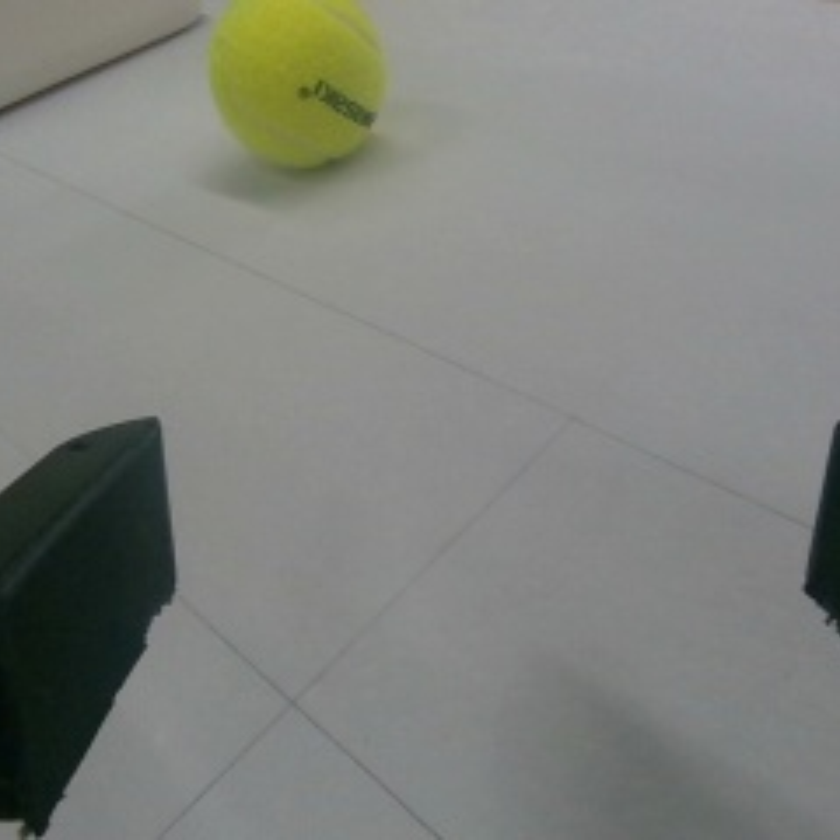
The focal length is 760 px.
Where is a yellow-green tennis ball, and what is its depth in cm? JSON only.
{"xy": [299, 78], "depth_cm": 26.4}
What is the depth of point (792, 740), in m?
0.127
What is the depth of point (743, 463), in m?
0.171
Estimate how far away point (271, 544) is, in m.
0.172
